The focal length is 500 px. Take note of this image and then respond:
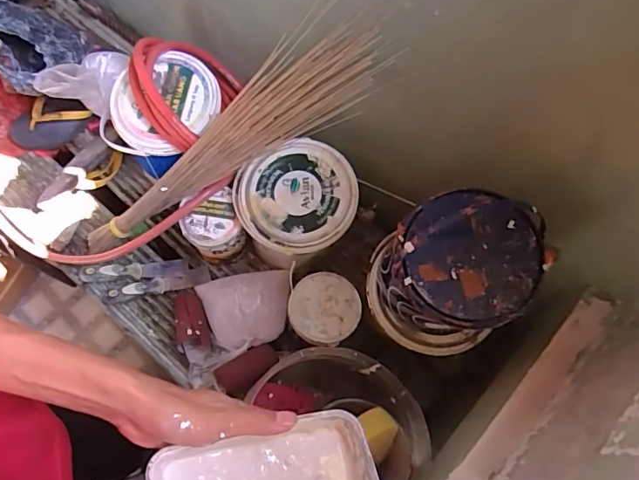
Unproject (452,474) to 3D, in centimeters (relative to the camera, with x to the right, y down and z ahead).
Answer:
(15.3, 27.9, 62.4)

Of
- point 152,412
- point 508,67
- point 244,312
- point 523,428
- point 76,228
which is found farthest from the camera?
point 76,228

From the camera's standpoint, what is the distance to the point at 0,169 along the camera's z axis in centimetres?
91.4

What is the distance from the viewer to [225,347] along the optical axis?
2.695 feet

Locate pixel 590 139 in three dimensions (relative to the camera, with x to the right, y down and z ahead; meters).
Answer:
(0.274, -0.104, 0.583)

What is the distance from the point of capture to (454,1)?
21.75 inches

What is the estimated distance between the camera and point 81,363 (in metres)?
0.345

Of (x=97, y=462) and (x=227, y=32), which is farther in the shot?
(x=97, y=462)

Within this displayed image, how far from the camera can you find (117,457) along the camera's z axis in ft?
3.233

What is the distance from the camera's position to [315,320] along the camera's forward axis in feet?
2.504

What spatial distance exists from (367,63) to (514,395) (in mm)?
444

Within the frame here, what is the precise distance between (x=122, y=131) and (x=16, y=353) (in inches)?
21.04

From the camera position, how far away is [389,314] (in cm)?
74.4

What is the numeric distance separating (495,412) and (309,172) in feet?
1.356

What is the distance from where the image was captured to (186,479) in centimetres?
37.9

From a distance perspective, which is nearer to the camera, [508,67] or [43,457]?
[43,457]

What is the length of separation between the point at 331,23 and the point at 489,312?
0.373 meters

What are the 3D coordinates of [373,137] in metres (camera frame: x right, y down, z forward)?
(0.073, -0.151, 0.774)

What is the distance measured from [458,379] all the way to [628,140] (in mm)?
495

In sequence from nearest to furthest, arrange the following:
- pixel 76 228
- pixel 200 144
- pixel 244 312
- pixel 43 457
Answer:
pixel 43 457, pixel 200 144, pixel 244 312, pixel 76 228

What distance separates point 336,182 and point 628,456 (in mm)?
490

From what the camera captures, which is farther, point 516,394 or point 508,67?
point 516,394

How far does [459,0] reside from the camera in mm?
549
